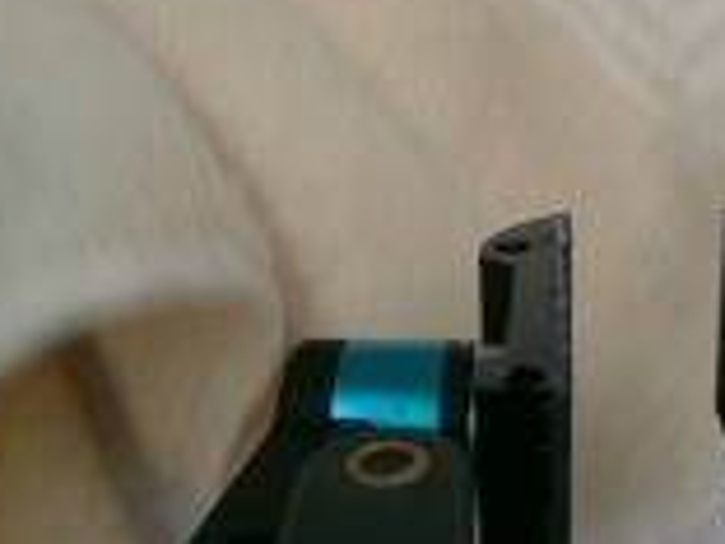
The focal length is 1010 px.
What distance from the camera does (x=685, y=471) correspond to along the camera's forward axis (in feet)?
0.510

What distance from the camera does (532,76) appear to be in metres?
0.193

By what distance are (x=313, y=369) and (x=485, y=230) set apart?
0.093 meters

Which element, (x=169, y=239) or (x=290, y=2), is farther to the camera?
(x=290, y=2)

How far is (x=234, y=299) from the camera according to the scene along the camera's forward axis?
0.496 ft

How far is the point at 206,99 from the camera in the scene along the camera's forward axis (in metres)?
0.175

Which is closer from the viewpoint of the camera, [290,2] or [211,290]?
[211,290]

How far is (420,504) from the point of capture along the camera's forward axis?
0.064 meters

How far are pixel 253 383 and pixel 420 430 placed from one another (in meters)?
0.077

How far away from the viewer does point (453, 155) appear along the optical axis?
18.8 centimetres

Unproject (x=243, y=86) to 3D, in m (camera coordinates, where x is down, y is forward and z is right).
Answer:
(-0.031, 0.176, -0.019)

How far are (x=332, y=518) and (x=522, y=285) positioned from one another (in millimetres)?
32

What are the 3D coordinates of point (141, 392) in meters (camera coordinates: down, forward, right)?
(0.017, 0.149, -0.030)

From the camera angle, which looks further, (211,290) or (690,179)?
(690,179)

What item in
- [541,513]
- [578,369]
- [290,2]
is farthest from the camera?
[290,2]

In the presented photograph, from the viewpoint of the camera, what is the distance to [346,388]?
80 mm

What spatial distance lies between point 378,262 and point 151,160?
3.8 centimetres

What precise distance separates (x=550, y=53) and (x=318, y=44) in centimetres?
4.6

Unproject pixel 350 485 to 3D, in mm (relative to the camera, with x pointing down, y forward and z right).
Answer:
(14, 67, 0)

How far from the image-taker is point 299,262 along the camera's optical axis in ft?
0.548

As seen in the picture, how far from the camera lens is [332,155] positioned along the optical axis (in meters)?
0.171

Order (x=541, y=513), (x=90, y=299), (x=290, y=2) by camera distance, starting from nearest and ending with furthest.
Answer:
1. (x=541, y=513)
2. (x=90, y=299)
3. (x=290, y=2)

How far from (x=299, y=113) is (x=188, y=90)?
0.019 metres
